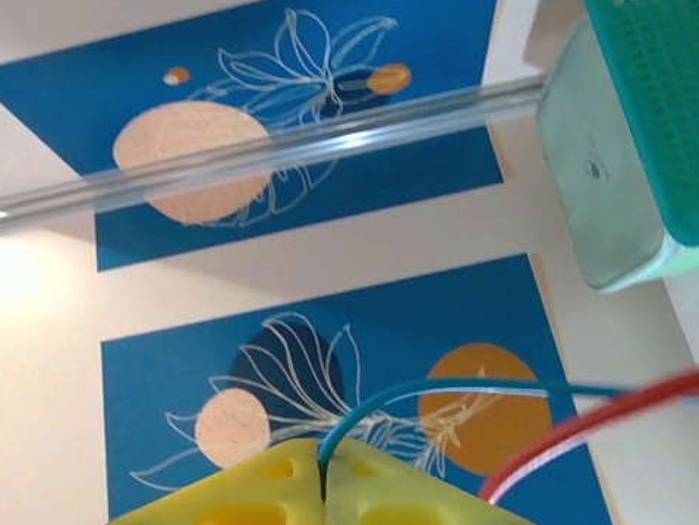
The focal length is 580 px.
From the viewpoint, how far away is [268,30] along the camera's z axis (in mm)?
664

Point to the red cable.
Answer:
(642, 405)

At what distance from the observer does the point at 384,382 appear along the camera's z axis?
757 millimetres

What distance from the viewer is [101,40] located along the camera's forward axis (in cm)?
62.5

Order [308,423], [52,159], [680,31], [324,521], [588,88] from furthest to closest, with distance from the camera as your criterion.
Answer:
[52,159], [308,423], [588,88], [680,31], [324,521]

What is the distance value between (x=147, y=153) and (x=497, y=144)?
516 millimetres

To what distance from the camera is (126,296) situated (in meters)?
0.832

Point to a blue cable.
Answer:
(465, 384)

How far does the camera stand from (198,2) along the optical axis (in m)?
0.606

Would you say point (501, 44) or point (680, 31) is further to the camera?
point (501, 44)

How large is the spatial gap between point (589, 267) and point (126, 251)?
2.099ft

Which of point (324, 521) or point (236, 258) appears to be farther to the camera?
point (236, 258)

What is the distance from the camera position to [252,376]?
2.550ft

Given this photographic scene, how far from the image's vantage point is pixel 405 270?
805 millimetres

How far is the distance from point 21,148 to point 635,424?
87.7 centimetres

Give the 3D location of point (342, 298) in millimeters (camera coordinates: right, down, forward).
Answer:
(-11, 50, 800)

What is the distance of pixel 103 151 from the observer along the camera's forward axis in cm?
81.3

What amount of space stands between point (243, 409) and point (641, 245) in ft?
1.678

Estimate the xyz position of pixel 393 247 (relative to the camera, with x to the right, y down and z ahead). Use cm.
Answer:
(6.1, -2.2, 81.7)
